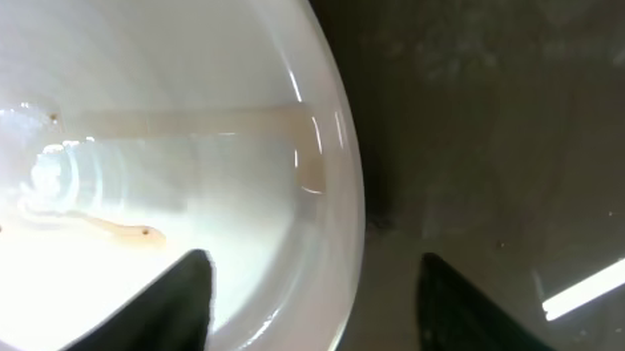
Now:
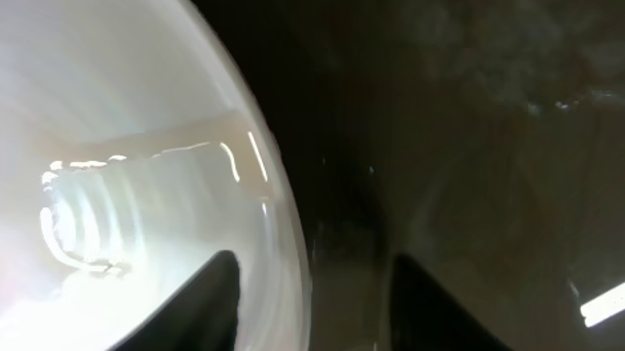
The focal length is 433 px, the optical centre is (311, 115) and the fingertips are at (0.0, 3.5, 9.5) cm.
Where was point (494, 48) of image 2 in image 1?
out of view
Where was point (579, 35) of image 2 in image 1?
out of view
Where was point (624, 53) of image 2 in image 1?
[572, 7]
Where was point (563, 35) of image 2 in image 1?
out of view
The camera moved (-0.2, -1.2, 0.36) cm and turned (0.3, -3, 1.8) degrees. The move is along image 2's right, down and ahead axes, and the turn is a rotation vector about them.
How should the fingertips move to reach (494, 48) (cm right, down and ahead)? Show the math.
In image 1: out of view, so can't triangulate
Estimated depth ≈ 8.6 cm
Right of the camera = (x - centre x) · depth / focal length = (494 - 311) · 8.6 / 433 = 3.6 cm
Down from the camera = (y - centre y) · depth / focal length = (48 - 115) · 8.6 / 433 = -1.3 cm
From the fingertips = (right, down, depth) - fingertips = (3.6, -1.3, 8.6) - (0.0, 3.5, 9.5) = (3.6, -4.8, -0.9) cm
Between the fingers? no
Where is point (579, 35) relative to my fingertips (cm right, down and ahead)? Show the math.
In image 1: out of view, so can't triangulate
Estimated depth ≈ 8.2 cm
Right of the camera = (x - centre x) · depth / focal length = (579 - 311) · 8.2 / 433 = 5.1 cm
Down from the camera = (y - centre y) · depth / focal length = (35 - 115) · 8.2 / 433 = -1.5 cm
From the fingertips = (right, down, depth) - fingertips = (5.1, -1.5, 8.2) - (0.0, 3.5, 9.5) = (5.1, -5.0, -1.3) cm
Between the fingers? no
